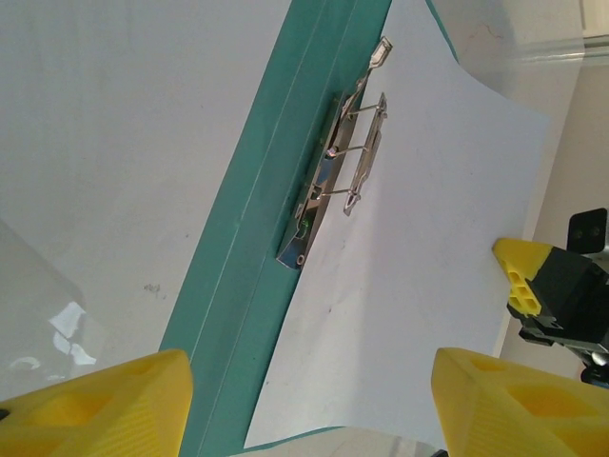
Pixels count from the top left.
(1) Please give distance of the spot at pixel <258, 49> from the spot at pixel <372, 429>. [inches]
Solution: 12.6 inches
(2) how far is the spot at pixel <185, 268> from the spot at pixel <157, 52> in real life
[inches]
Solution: 3.3 inches
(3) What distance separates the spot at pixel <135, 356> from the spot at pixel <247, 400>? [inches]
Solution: 3.1 inches
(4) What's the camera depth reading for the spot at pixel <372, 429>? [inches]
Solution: 13.1 inches
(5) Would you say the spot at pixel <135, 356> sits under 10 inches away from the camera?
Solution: yes
